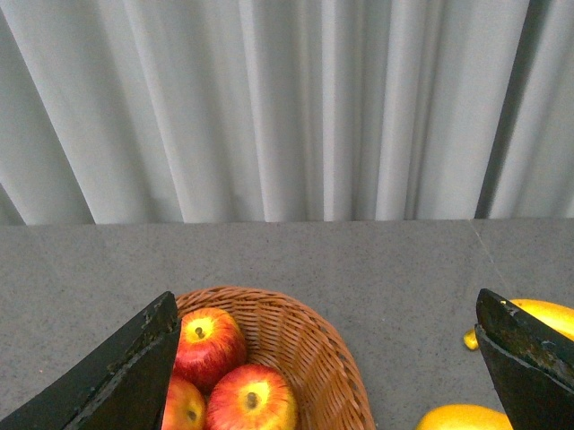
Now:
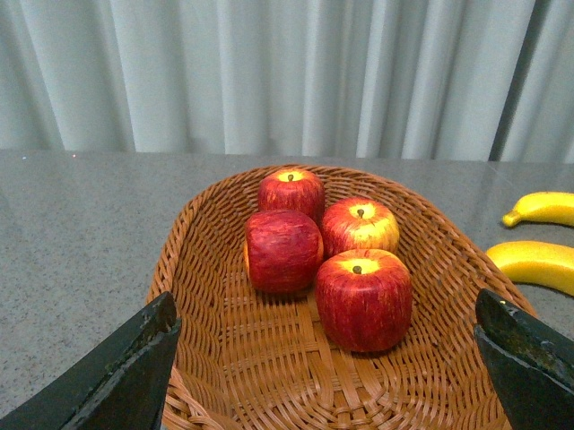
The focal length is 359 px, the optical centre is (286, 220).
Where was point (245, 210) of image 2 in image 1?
hidden
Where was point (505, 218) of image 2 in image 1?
[467, 339]
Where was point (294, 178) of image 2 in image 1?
[204, 333]
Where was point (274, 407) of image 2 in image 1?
out of view
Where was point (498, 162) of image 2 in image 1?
[485, 220]
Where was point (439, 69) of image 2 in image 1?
[407, 128]
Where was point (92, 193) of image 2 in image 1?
[33, 298]
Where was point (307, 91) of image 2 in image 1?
[260, 160]
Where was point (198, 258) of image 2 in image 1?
out of view
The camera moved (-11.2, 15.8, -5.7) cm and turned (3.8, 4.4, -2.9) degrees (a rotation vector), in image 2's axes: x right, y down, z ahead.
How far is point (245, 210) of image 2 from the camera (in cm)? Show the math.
In image 1: hidden, so can't triangulate
Depth by eye ≈ 39.3 cm
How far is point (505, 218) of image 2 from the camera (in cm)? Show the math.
In image 1: (467, 339)
Lens distortion: small
Without the rotation = (467, 339) rotated by (-3.8, -4.4, 2.9) degrees = (431, 370)
Shift in y = 370 - 218 = 152 px
Pixels from centre = 370 - 220 = 150 px
Depth = (focal length · move down - pixels from centre · move ahead) / shift = (359 · 15.8 - 150 · (-5.7)) / 152 = (5672.2 - (-855)) / 152 = 6527.2 / 152 = 42.9 cm
